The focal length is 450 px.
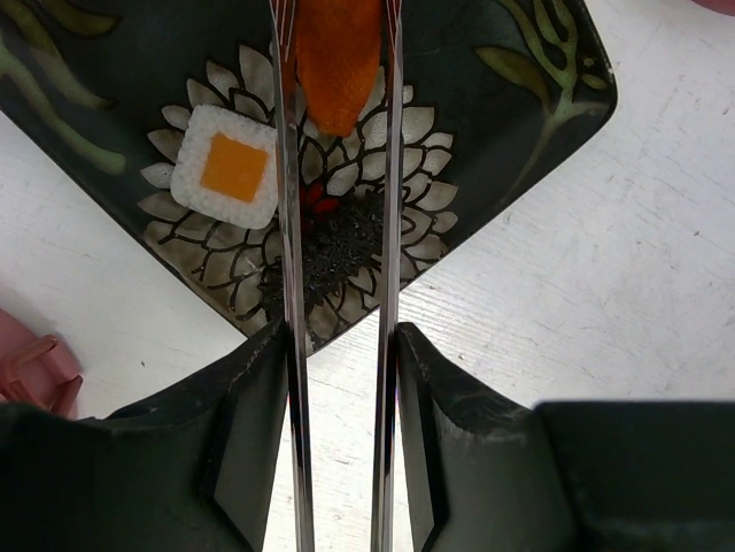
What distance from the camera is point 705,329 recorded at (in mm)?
271

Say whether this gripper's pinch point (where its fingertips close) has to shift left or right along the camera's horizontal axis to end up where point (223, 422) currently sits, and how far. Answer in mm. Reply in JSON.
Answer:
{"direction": "left", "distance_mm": 19}

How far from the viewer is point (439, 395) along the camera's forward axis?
0.09 metres

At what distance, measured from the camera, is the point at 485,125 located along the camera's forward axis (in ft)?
0.65

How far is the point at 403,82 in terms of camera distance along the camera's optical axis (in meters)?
0.19

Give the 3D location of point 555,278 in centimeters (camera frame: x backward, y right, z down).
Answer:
(-24.4, 10.7, -0.1)

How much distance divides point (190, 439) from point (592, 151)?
0.743 feet

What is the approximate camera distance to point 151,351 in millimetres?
228

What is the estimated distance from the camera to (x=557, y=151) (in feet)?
0.64

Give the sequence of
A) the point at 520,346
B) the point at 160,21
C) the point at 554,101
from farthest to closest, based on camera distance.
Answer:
the point at 520,346 → the point at 554,101 → the point at 160,21

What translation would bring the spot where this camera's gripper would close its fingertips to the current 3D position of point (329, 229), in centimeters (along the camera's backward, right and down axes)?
(-4.4, -0.7, -3.9)

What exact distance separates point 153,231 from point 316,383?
117mm

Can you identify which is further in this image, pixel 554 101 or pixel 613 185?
pixel 613 185

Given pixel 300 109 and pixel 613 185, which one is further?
pixel 613 185

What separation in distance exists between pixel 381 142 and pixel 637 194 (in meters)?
0.14

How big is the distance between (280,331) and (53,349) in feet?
0.47

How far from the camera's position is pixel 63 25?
16.1 centimetres

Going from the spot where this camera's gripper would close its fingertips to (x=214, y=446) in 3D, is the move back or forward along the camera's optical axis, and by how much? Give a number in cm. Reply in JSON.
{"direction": "back", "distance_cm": 7.2}

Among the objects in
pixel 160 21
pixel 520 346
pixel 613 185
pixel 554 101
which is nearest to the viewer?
pixel 160 21

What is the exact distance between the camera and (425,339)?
12.3 centimetres

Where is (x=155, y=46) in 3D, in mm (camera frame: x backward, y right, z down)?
(-171, -78, -90)

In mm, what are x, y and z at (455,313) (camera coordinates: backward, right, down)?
(-244, 52, 18)

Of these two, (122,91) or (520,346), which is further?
(520,346)

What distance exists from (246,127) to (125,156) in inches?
2.09

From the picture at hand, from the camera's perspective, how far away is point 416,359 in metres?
0.11

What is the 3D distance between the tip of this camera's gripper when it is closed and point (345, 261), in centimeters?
5.7

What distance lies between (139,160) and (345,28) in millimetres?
96
